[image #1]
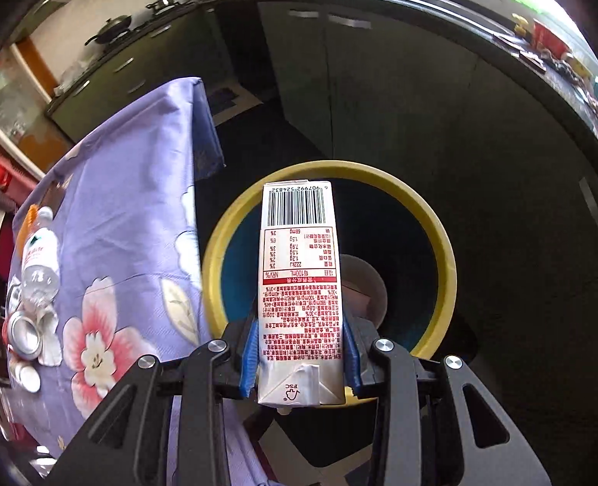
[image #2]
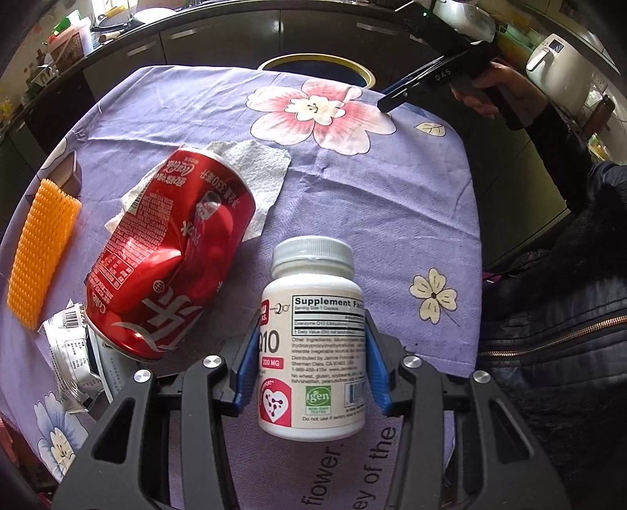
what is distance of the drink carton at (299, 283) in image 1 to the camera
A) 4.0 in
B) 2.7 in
A)
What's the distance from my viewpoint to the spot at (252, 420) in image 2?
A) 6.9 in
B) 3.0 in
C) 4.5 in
C)
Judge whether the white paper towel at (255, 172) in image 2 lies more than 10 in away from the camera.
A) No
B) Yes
A)
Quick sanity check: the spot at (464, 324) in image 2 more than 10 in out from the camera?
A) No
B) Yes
A)
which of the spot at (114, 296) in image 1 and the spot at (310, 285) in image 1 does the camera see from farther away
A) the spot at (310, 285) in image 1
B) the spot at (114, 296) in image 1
B)
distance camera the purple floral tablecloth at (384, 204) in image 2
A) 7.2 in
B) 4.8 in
A)
